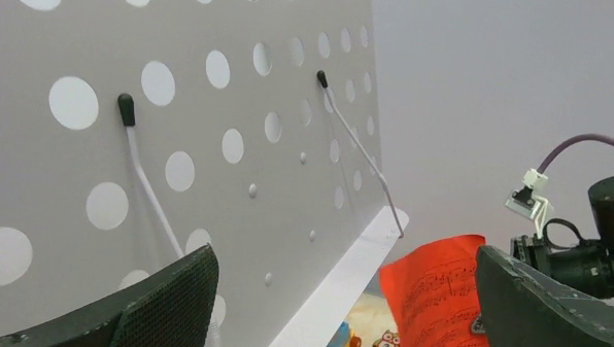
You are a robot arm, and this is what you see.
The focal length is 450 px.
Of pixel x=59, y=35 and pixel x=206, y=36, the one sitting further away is pixel x=206, y=36.
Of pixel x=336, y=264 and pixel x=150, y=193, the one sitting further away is pixel x=336, y=264.
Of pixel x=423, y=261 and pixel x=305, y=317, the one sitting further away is pixel x=423, y=261.
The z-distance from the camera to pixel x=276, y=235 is 30.5 cm.
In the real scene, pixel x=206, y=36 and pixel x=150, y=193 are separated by 9.0 cm, point to point.
